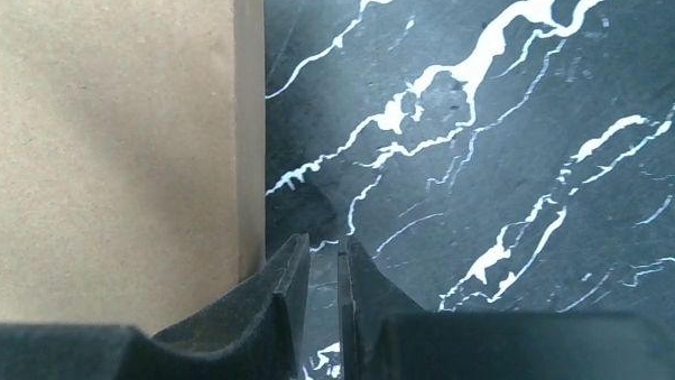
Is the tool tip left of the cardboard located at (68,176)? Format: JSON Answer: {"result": false}
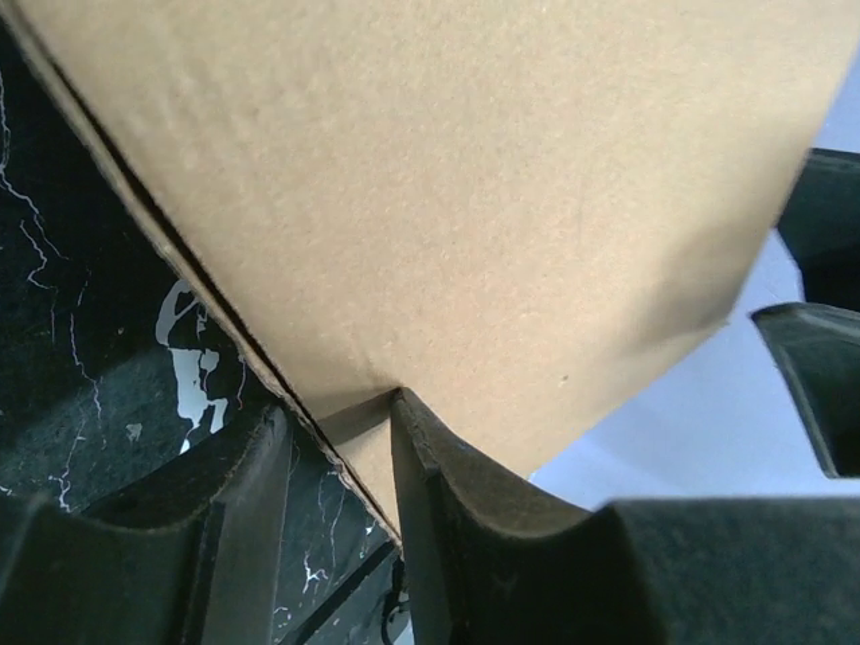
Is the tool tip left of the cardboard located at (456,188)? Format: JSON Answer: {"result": true}
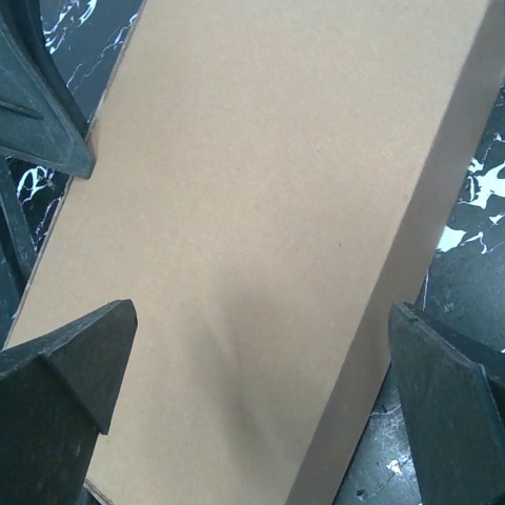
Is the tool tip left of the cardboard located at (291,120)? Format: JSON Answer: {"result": true}
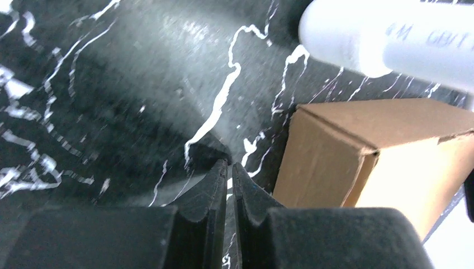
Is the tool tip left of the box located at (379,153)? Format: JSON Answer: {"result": true}
